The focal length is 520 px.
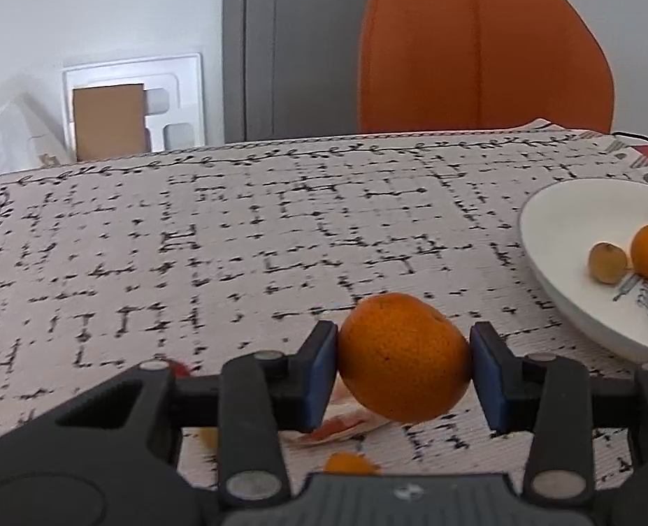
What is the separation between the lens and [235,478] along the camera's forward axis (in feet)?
0.210

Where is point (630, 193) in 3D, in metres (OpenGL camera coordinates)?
(0.232, 0.050, -0.345)

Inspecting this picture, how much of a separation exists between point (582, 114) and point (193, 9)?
1.202 m

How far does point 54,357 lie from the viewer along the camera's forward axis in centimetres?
25.1

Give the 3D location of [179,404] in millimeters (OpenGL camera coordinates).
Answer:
(-28, -27, -93)

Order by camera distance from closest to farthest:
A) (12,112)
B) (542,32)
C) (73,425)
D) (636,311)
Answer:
(73,425)
(636,311)
(542,32)
(12,112)

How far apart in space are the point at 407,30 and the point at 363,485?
2.325 feet

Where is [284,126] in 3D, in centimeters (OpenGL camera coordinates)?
(-14.0, 45.3, -169.9)

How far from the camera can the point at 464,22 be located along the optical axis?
729mm

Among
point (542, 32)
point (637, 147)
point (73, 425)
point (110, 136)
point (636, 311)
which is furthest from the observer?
point (110, 136)

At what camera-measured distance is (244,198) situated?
394mm

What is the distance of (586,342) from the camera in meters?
0.265

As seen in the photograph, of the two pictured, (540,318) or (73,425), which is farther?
(540,318)

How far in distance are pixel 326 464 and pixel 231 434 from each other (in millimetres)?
134

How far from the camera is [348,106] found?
1704mm

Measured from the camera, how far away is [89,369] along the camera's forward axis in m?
0.247

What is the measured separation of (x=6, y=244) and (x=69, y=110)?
4.465 ft

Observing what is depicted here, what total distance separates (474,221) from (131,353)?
0.820ft

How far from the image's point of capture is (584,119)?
0.763m

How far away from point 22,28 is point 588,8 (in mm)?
1674

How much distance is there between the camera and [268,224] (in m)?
0.361

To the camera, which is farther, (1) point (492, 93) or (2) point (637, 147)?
(1) point (492, 93)

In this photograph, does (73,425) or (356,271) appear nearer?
(73,425)
